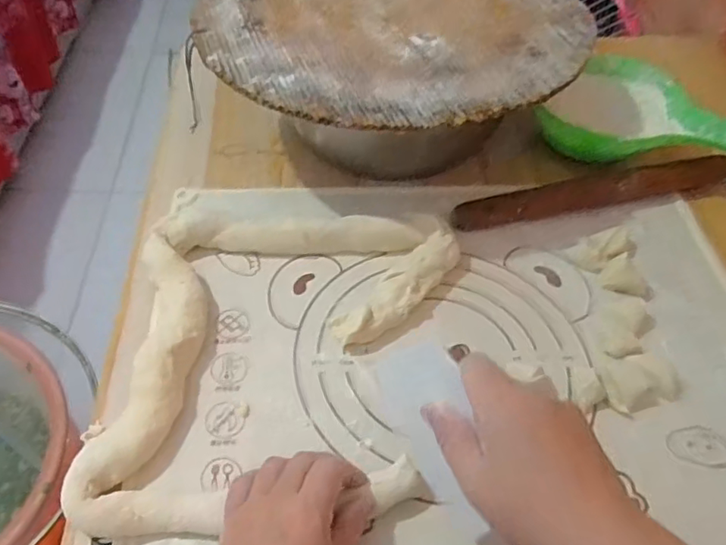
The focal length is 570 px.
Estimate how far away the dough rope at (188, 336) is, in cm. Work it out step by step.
Edge pixels: (60, 489), (422, 489)
Physical size ≈ 28.9 cm
Apparent size = 422 − 60 = 362 px
Distance = focal length × physical size ÷ apparent size = 570 × 28.9 ÷ 362 = 45.5 cm
